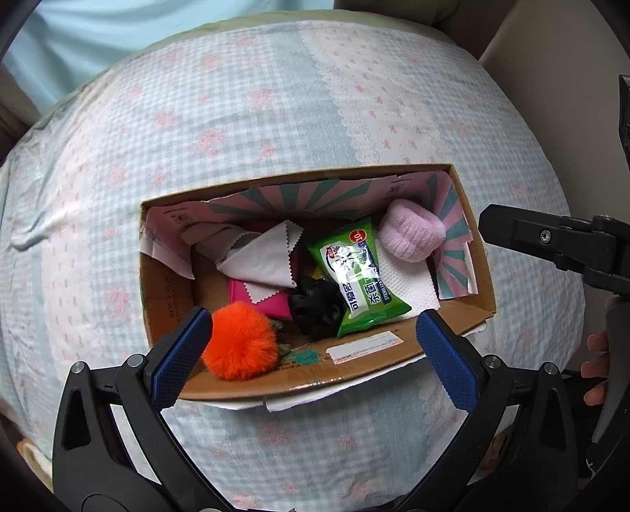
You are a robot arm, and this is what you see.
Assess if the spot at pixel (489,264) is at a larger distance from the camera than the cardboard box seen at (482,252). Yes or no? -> Yes
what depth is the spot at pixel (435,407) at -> 0.242 m
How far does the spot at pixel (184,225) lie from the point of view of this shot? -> 0.223 m
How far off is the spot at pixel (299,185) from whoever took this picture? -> 0.210 m
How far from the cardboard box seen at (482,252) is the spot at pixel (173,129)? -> 0.446 m
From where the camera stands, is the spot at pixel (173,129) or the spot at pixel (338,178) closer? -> The spot at pixel (338,178)
